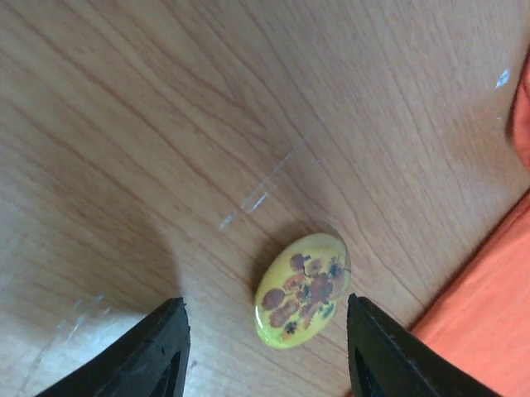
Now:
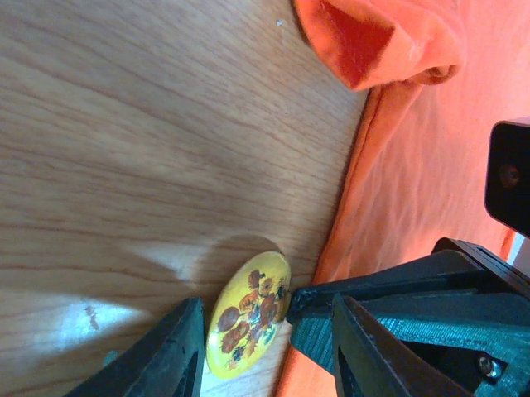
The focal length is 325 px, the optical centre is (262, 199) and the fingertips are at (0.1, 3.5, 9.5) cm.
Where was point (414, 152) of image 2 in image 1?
out of view
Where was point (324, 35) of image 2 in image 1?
[525, 137]
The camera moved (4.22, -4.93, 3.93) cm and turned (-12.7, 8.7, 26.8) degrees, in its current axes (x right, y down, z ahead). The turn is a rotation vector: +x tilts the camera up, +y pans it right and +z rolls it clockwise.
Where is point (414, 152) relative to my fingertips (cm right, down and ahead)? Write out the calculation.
In image 1: out of view, so can't triangulate
Estimated depth ≈ 17.2 cm
Right of the camera = (x - centre x) · depth / focal length = (414 - 262) · 17.2 / 325 = 8.0 cm
Down from the camera = (y - centre y) · depth / focal length = (152 - 199) · 17.2 / 325 = -2.5 cm
Offset = (right, down, depth) - fingertips = (8.0, -2.5, 17.2) - (0.1, 3.5, 9.5) = (7.9, -6.0, 7.7) cm
Is that point where the fingertips would close? no
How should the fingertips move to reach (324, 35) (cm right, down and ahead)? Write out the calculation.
In image 1: (525, 137)
Lens distortion: small
With the camera's turn undone = (525, 137) rotated by (12.7, -8.7, -26.8) degrees = (405, -35)
Parallax in x = 405 - 324 = 81 px
Pixels from centre = 405 - 262 = 143 px
Depth = (focal length · move right - pixels from centre · move ahead) / parallax = (325 · 4.22 - 143 · 3.93) / 81 = (1371.5 - 561.99) / 81 = 809.51 / 81 = 10.0 cm
Right of the camera = (x - centre x) · depth / focal length = (324 - 262) · 10.0 / 325 = 1.9 cm
Down from the camera = (y - centre y) · depth / focal length = (35 - 199) · 10.0 / 325 = -5.0 cm
Offset = (right, down, depth) - fingertips = (1.9, -5.0, 10.0) - (0.1, 3.5, 9.5) = (1.8, -8.5, 0.5) cm
Is that point where the fingertips would close? no
